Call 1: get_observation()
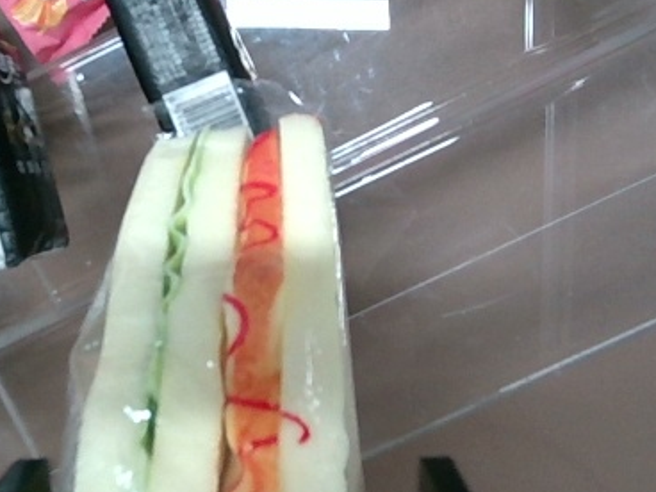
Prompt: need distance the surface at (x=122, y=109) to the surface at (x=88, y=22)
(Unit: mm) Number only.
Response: 55

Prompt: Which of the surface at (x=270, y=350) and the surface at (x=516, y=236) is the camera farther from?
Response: surface at (x=516, y=236)

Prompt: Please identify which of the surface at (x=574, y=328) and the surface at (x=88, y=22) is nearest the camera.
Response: surface at (x=88, y=22)

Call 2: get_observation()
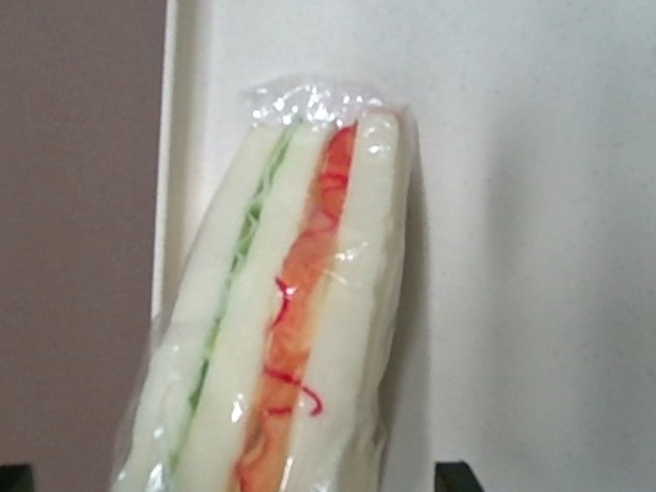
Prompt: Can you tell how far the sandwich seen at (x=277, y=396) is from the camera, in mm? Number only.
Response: 150

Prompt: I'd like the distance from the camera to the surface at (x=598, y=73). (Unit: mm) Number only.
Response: 180

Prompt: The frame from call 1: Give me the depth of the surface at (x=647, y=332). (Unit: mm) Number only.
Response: 353

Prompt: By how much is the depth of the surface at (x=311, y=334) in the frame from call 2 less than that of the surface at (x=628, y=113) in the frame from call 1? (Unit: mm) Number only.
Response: 184

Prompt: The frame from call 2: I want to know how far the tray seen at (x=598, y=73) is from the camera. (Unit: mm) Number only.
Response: 180

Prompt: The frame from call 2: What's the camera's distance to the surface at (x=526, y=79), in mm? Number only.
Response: 184

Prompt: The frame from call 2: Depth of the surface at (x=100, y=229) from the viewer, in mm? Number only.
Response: 225

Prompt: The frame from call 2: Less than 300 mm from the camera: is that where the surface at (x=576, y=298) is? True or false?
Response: True.

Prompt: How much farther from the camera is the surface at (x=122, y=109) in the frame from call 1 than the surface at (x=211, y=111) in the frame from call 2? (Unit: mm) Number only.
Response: 115

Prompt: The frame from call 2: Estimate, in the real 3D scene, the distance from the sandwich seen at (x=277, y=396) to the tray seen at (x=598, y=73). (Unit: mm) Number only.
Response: 115

